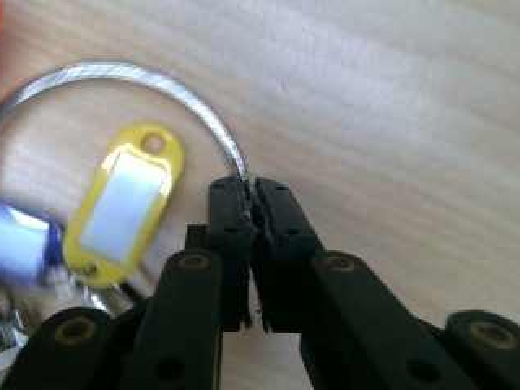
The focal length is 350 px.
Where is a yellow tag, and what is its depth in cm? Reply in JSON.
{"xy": [109, 234], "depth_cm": 10.7}
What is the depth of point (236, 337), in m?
0.117
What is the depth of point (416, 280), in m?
0.118
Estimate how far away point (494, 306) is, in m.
0.121
